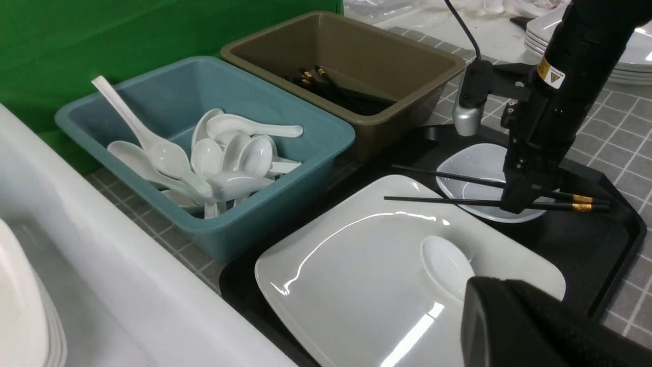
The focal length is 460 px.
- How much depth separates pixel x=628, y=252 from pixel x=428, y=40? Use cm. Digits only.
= 42.8
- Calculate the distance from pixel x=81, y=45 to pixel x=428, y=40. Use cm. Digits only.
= 63.0
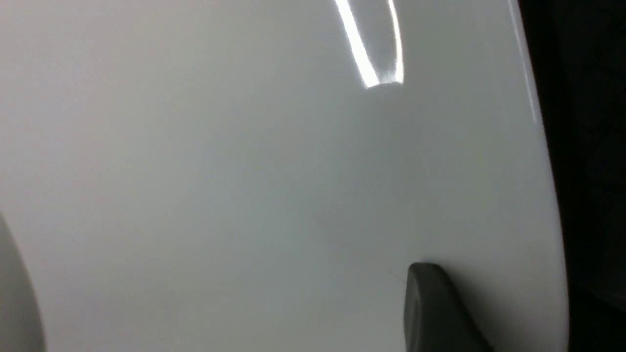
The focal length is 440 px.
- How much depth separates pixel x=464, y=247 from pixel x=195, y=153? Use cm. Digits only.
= 2.7
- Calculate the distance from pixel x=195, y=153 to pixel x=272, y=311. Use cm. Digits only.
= 5.8
